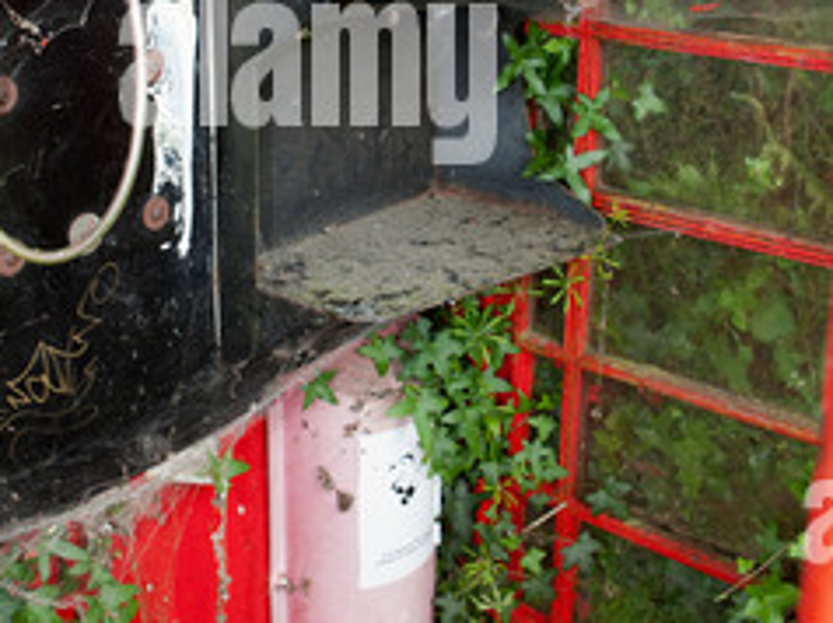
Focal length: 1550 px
> How long is it, the white instruction card near [393, 505]?
0.15 m
